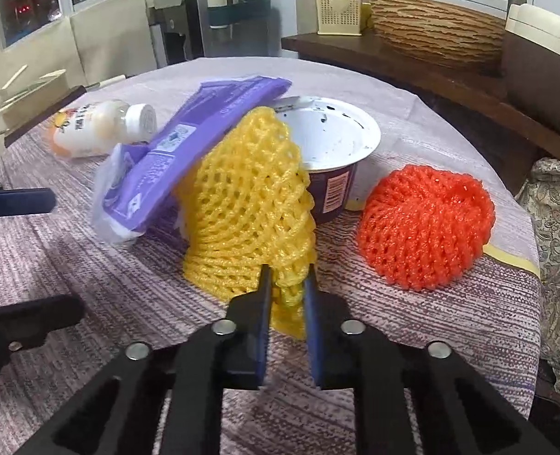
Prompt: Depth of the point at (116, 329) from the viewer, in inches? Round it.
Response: 6 inches

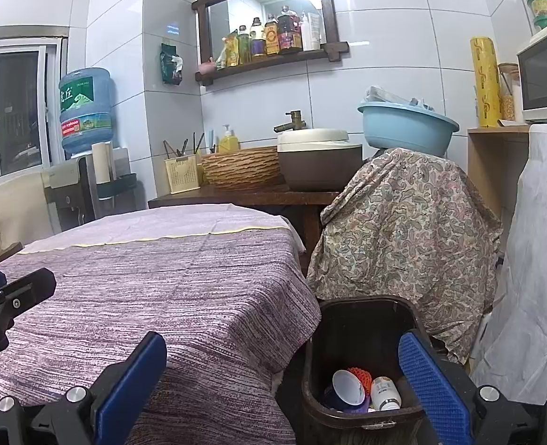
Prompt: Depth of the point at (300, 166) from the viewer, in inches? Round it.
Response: 33 inches

